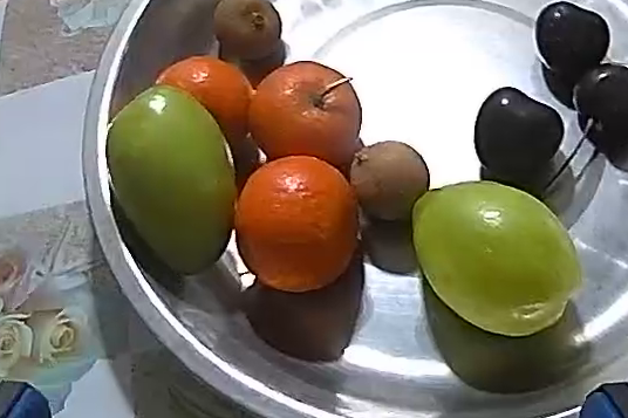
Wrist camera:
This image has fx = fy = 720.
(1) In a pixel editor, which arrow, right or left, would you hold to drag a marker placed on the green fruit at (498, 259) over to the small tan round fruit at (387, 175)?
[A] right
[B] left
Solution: [B]
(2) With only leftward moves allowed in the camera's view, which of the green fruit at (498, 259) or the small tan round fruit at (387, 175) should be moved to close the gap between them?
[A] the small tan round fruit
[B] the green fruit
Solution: [B]
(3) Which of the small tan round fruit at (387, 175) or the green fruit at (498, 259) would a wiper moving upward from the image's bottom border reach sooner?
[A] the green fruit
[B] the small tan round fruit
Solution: [A]
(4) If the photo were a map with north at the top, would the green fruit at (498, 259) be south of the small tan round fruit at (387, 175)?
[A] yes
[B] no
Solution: [A]
